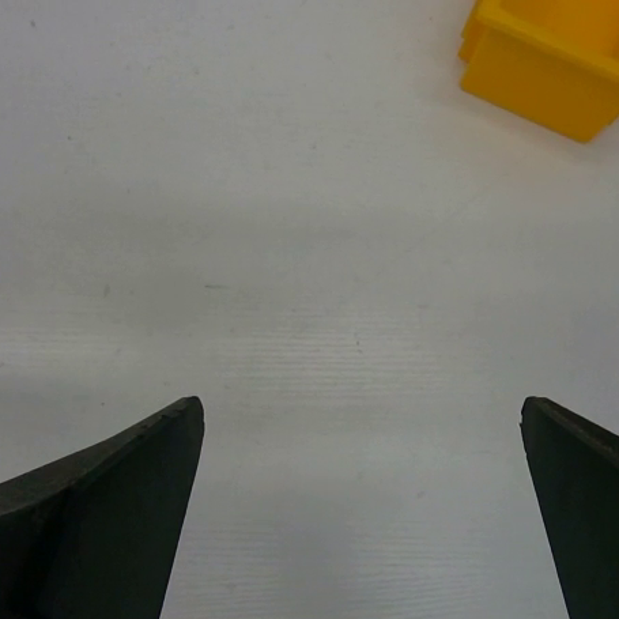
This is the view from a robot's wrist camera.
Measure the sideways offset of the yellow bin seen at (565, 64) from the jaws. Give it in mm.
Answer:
117 mm right
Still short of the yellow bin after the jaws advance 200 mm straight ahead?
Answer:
yes
